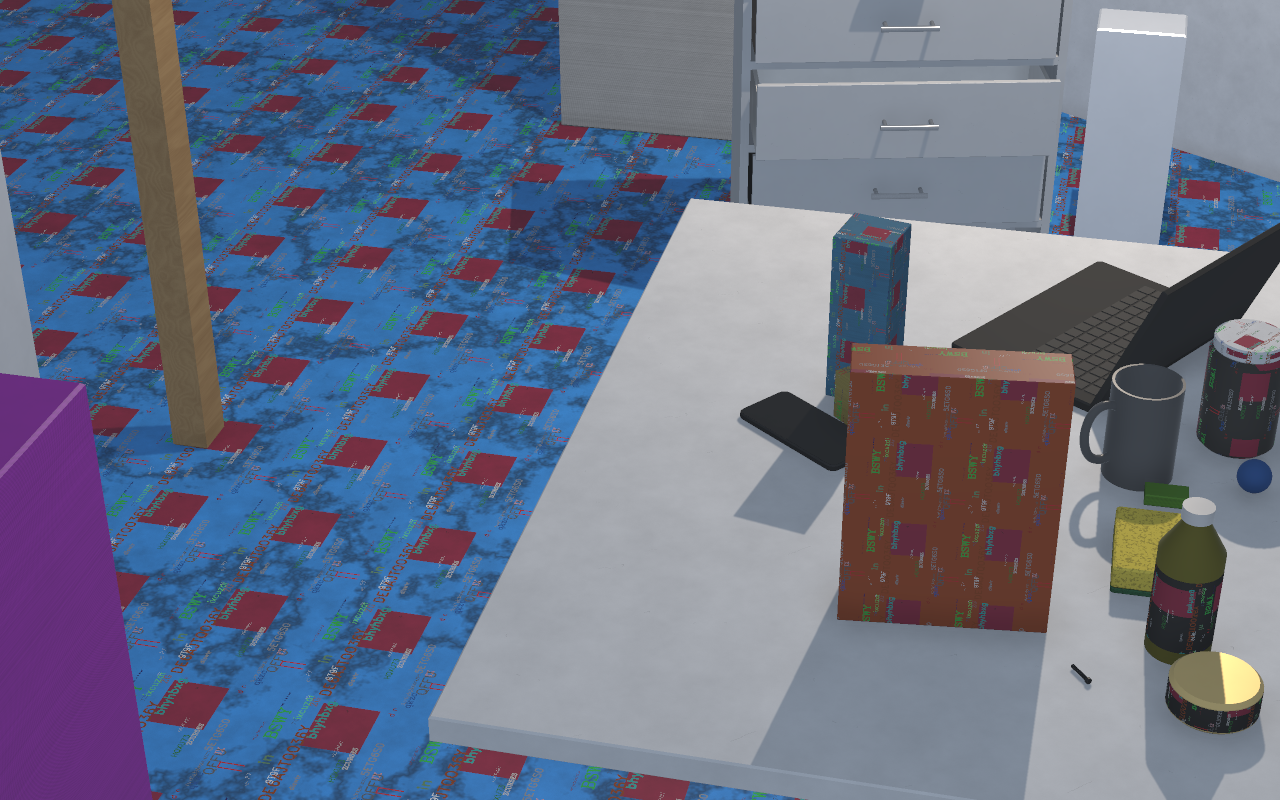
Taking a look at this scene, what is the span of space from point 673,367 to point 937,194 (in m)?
1.692

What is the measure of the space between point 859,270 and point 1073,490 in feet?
1.094

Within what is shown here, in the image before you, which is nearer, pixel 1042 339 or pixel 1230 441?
pixel 1230 441

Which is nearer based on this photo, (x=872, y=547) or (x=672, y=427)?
(x=872, y=547)

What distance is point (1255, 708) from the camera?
1916 millimetres

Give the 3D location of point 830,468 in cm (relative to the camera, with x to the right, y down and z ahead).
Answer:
(20.6, 7.4, 229.7)

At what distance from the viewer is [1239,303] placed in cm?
251.1

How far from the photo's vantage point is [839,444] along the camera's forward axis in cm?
233.1

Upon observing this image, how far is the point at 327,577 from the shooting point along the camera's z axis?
11.221 ft

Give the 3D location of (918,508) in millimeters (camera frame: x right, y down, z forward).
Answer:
(262, 102, 1994)

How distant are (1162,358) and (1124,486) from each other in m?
0.238

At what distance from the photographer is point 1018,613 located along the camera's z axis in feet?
6.702

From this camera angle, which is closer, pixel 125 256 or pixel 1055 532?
pixel 1055 532

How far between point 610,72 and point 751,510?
109.05 inches

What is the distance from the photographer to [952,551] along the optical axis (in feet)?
6.609

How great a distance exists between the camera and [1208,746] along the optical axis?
1908mm

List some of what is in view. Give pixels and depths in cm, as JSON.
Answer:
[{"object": "laptop", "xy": [1119, 306], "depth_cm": 258.9}]

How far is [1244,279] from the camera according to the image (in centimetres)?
244.3
